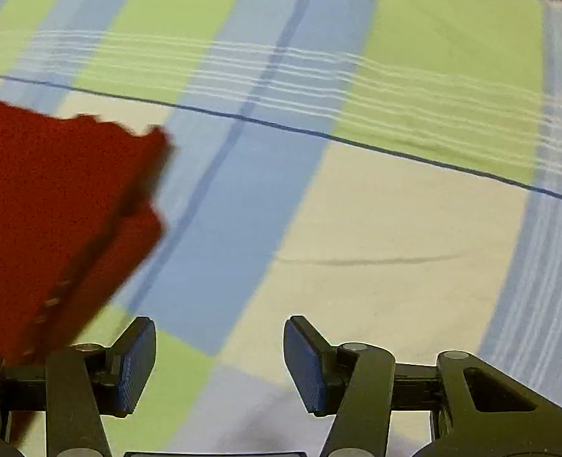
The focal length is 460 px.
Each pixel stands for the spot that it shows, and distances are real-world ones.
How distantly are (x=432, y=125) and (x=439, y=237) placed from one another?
0.08 meters

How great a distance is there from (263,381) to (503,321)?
149 millimetres

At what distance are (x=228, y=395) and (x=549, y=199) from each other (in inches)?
9.39

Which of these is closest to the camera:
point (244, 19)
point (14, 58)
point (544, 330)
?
point (544, 330)

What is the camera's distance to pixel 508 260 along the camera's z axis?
0.26m

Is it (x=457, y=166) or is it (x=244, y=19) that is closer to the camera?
(x=457, y=166)

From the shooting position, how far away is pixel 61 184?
0.34 metres

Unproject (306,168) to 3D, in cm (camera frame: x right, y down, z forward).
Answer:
(1.8, -4.2, 32.1)

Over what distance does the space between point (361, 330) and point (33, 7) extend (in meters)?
0.60

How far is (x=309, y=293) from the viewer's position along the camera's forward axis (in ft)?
0.95

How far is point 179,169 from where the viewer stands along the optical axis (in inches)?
13.89

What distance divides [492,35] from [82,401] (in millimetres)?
359

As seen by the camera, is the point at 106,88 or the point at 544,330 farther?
the point at 106,88

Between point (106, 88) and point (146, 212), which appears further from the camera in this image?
point (106, 88)

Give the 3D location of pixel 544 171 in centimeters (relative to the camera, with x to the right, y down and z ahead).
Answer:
(17.5, -3.6, 26.9)

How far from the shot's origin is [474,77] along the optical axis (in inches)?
12.04

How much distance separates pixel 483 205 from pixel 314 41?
0.19 m

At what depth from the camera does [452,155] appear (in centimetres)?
29.3

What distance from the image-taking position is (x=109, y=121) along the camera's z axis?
0.37m

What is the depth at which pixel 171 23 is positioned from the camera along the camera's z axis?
42.5 cm

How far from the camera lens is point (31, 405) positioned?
80 mm

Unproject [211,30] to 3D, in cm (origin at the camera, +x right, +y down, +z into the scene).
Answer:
(-6.1, -18.6, 40.3)

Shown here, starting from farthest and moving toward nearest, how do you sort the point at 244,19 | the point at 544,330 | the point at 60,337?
1. the point at 244,19
2. the point at 60,337
3. the point at 544,330
